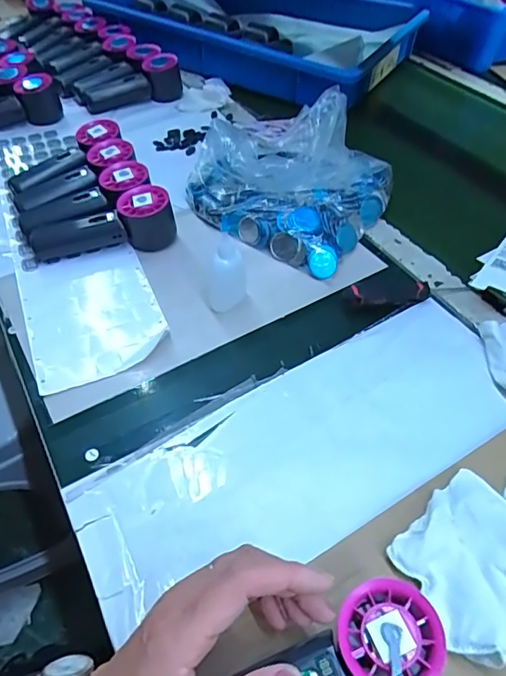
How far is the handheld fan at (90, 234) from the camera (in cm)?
55.8
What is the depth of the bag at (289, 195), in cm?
60.6
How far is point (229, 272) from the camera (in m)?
0.474
